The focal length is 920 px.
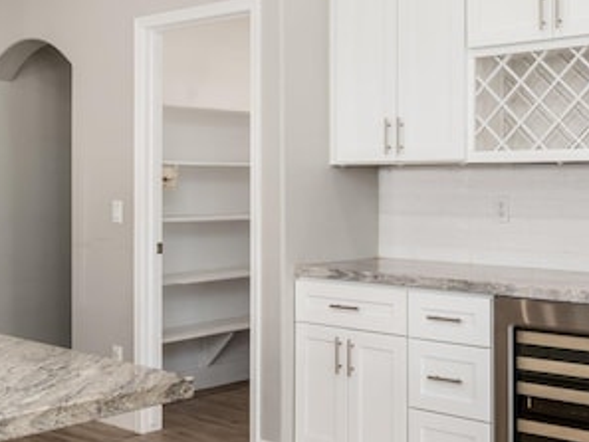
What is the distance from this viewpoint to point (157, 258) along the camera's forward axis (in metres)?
4.80

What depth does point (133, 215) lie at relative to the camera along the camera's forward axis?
4794 mm

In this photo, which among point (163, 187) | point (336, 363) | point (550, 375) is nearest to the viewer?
point (550, 375)

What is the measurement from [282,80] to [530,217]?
48.8 inches

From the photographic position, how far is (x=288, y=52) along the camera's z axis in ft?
13.4

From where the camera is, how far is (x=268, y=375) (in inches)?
166

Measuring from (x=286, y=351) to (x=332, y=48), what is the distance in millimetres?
1412

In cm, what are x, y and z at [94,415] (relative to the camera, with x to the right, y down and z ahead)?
(-35, 34, 164)

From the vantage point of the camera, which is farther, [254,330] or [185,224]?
[185,224]

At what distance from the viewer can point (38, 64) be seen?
236 inches

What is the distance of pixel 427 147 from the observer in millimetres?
3948

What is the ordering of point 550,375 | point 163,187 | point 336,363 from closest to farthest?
1. point 550,375
2. point 336,363
3. point 163,187

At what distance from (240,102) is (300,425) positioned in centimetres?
249

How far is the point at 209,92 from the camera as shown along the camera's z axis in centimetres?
576

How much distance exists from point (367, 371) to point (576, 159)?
1.23 m

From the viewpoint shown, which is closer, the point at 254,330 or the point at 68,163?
the point at 254,330

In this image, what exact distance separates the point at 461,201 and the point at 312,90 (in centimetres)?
85

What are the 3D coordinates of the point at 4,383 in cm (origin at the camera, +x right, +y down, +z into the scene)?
(-55, 31, 177)

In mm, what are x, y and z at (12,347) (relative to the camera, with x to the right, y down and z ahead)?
(-649, 291, 2140)

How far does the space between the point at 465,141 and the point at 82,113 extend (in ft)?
7.52

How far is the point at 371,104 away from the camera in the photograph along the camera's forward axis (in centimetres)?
415

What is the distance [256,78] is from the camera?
416cm
